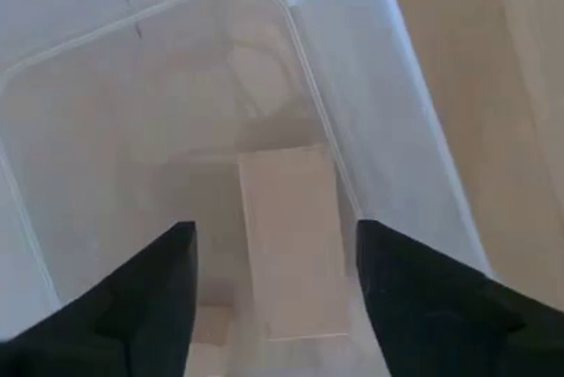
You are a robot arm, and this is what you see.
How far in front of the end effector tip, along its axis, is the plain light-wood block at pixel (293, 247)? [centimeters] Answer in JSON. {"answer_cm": 3.2}
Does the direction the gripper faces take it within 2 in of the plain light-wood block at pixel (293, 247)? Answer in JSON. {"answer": true}
